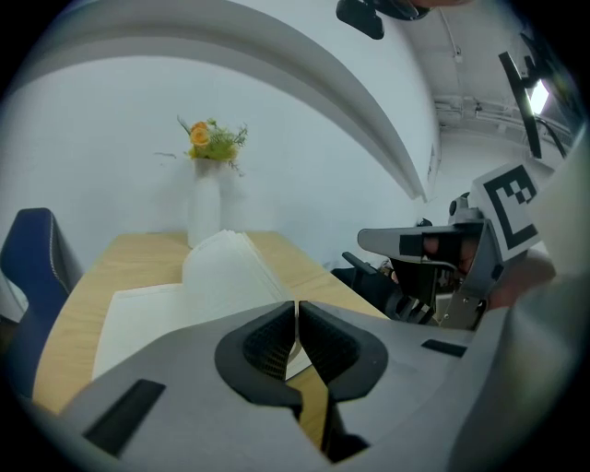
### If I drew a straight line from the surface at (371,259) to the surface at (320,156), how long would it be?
Around 1.363m.

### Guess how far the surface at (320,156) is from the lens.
Around 0.623m.

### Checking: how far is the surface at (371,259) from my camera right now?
Around 1.508m.

